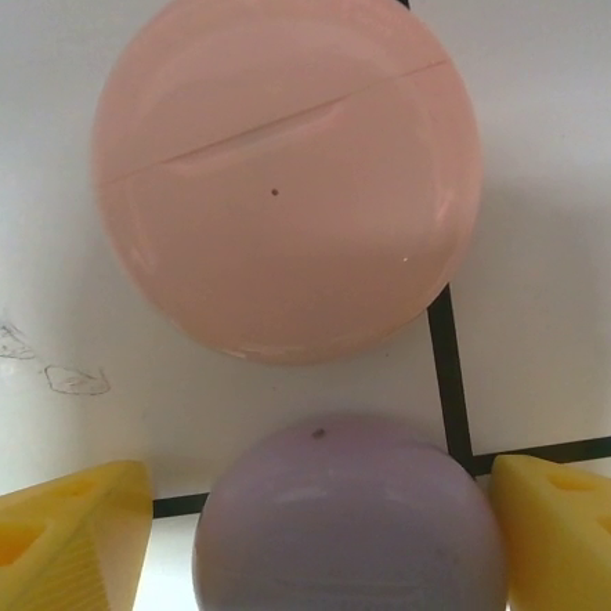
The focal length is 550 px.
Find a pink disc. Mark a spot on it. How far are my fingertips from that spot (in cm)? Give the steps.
Where the fingertips would meet: pixel (318, 486), depth ≈ 9.3 cm
Pink disc: pixel (286, 140), depth ≈ 6.4 cm
Forward = object depth − fingertip depth = 6.4 − 9.3 = -2.9 cm
Right of the fingertips ≈ -0.4 cm
Down from the fingertips ≈ -5.1 cm
Distance = √(forward² + right² + down²) = √((-2.9)² + (-0.4)² + (-5.1)²) = 5.9 cm
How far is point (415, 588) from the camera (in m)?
0.07
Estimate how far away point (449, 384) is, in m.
0.09
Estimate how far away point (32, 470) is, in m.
0.10
